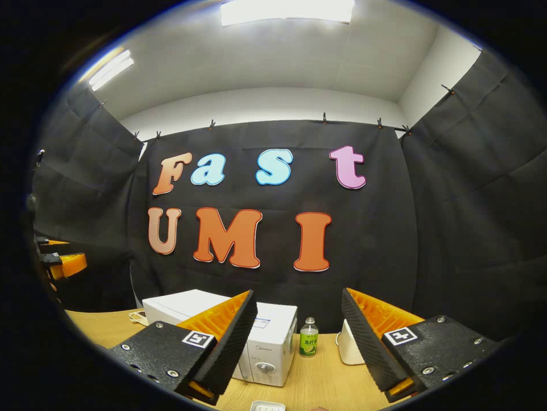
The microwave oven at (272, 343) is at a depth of 266mm.
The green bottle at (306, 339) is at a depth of 439mm.
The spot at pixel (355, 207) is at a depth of 765mm.
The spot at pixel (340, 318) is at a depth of 625mm.
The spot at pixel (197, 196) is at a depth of 893mm.
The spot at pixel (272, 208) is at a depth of 819mm.
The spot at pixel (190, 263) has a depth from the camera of 794mm.
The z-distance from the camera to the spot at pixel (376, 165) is 808mm.
